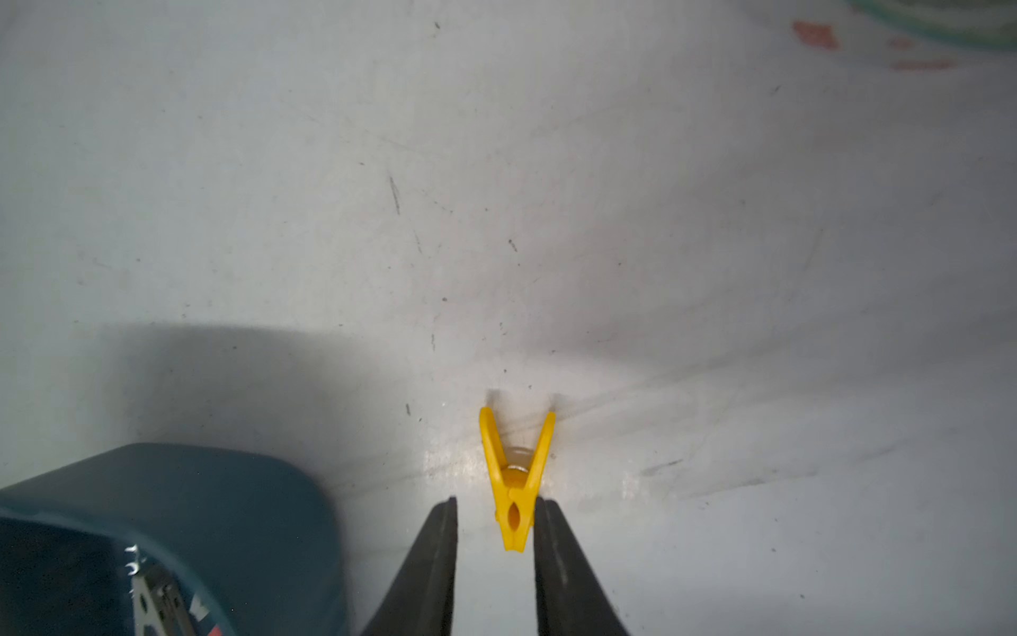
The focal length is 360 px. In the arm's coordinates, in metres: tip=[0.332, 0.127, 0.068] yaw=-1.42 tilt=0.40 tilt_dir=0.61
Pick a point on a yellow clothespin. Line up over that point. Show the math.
Yellow clothespin: at (515, 478)
Going straight down, the gripper lands at: (523, 435)
Error right in the picture ≈ -0.002 m
Error up in the picture ≈ -0.014 m
Picture right, in the arm's axes = (cos(yaw), sin(yaw)) = (cos(-1.42), sin(-1.42)) = (0.150, -0.989)
Picture up, in the arm's axes = (-sin(yaw), cos(yaw)) = (0.989, 0.150)
Move = error right × picture right + error up × picture up = -0.002 × (0.150, -0.989) + (-0.014) × (0.989, 0.150) = (-0.014, 0.000) m
Goal = tip + move = (0.332, 0.127) + (-0.014, 0.000) = (0.318, 0.127) m
Distance to move = √((-0.014)² + 0.000²) = 0.014 m
Already lined up (within 0.02 m)? 0.014 < 0.02, so yes
